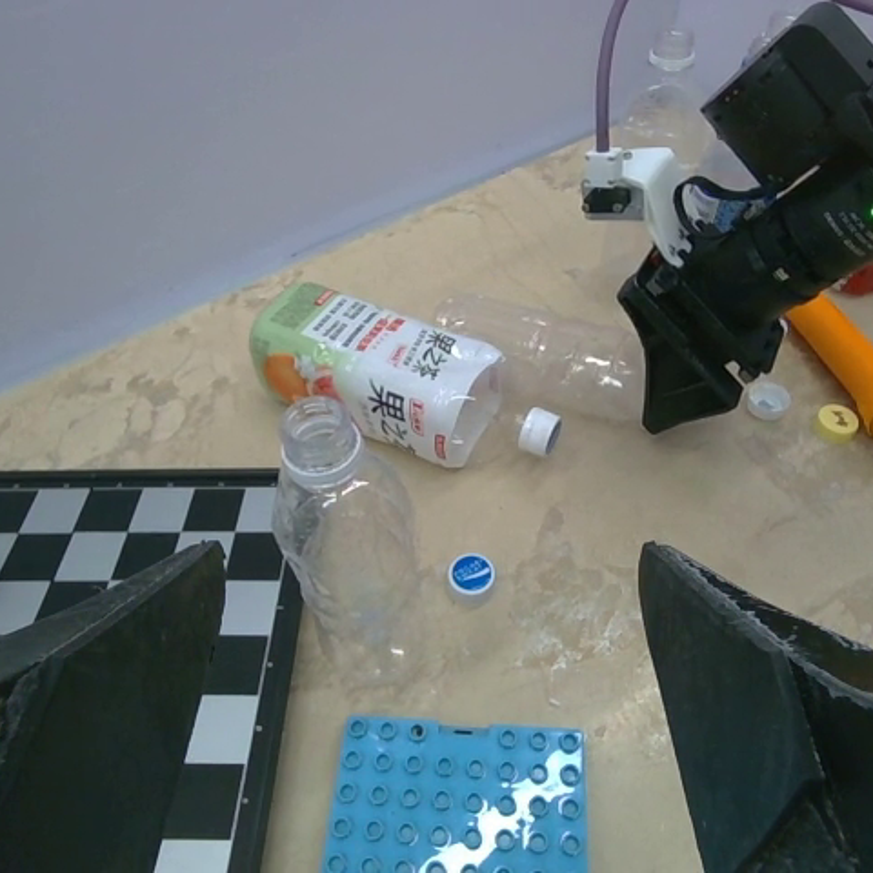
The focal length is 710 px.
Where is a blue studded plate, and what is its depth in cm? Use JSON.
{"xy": [457, 801], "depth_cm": 35.0}
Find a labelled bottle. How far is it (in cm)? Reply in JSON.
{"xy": [386, 373], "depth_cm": 47.0}
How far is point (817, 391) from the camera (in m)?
0.551
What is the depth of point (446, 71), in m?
0.688
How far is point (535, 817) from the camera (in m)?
0.345
